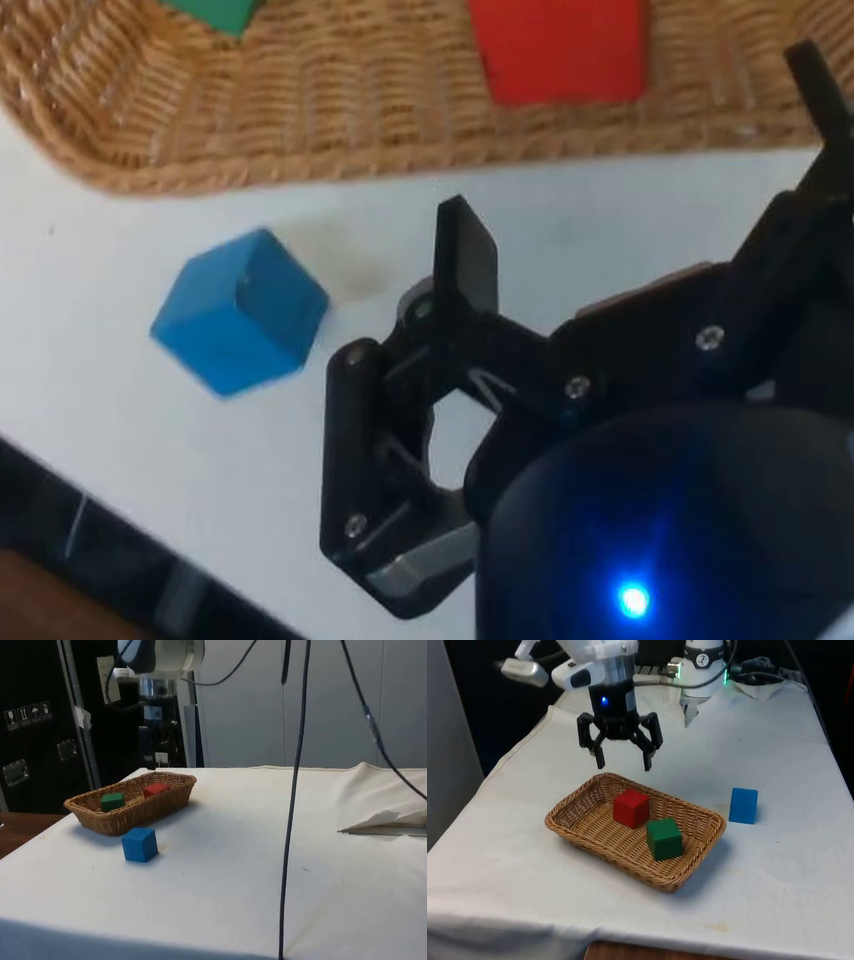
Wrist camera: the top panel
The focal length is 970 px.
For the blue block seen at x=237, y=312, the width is 7 cm.
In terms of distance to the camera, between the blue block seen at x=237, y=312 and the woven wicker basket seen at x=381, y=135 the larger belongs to the blue block.
